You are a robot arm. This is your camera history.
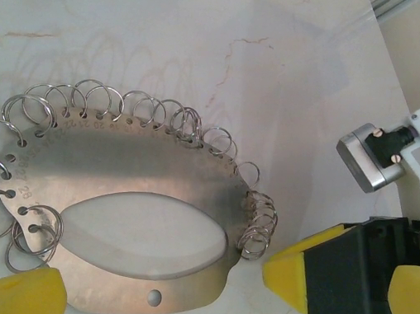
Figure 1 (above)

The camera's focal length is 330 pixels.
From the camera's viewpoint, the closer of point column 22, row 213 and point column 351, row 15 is point column 22, row 213.
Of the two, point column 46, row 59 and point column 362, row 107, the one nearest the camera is point column 46, row 59.
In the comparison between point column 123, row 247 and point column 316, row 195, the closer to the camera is point column 123, row 247.
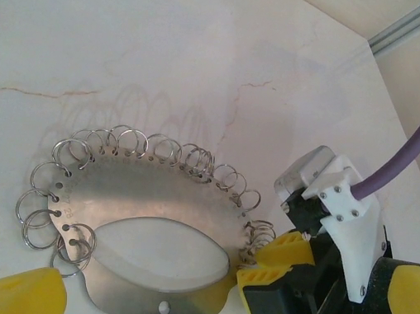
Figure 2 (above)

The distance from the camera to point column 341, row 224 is 0.160 m.
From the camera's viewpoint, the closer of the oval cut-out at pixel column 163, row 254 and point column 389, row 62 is the oval cut-out at pixel column 163, row 254.
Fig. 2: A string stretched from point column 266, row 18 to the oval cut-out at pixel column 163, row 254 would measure 0.375 m.
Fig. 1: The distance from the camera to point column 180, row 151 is 0.232 m.
